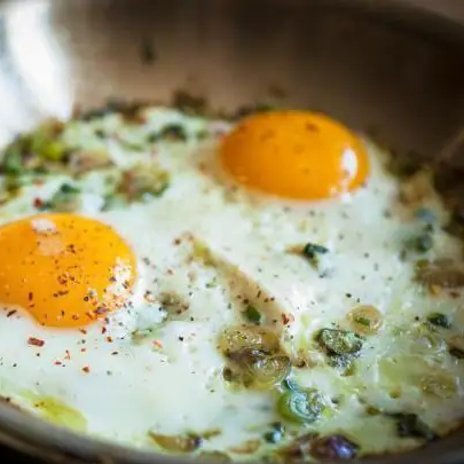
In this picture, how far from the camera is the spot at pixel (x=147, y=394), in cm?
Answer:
approx. 32.8 cm
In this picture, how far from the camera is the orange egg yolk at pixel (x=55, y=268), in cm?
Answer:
approx. 34.9 cm
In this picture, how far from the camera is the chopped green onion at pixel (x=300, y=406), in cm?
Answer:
approx. 32.7 cm
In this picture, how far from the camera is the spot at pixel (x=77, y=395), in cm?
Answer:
approx. 32.7 cm
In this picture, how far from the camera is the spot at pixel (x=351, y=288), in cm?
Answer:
approx. 36.2 cm
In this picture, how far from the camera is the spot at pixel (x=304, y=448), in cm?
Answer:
approx. 32.0 cm
